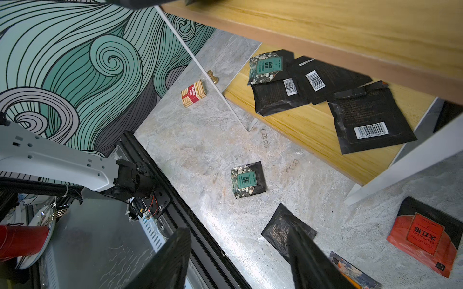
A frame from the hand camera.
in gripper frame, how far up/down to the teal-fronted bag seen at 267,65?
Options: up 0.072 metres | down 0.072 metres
up 0.072 metres
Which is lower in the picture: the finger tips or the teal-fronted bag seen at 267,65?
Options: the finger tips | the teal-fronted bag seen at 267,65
the finger tips
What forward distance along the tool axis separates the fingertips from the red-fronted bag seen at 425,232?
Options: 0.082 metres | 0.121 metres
0.121 metres
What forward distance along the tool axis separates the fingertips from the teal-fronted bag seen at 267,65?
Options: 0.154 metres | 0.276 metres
0.276 metres
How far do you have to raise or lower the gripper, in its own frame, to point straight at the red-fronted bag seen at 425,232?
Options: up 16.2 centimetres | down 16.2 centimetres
down 16.2 centimetres
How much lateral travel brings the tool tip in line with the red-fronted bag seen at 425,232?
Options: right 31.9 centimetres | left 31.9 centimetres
right 31.9 centimetres
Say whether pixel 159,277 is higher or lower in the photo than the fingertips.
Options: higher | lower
lower
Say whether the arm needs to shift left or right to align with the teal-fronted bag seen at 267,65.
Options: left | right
right
